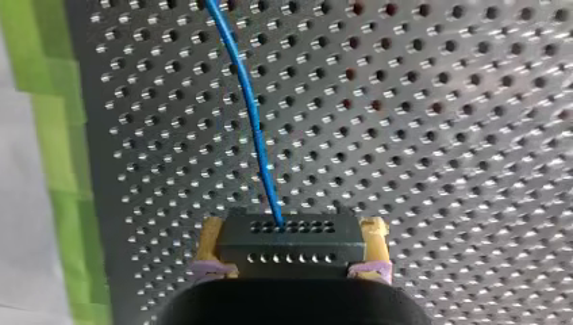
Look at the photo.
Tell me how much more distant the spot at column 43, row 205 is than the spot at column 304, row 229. The spot at column 43, row 205 sits 249 mm further back.
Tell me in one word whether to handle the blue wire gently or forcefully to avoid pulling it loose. Gently
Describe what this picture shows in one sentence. A gripper with yellowish and purple fingertips holds a dark connector block with a blue wire going into it, above a perforated metal surface with green tape along its left side.
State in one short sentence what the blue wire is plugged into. The blue wire is in the dark connector block.
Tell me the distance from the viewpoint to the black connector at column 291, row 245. Somewhere near 107 mm.
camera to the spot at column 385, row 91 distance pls Looks like 282 mm.
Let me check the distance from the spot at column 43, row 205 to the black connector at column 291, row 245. Approximately 333 mm.
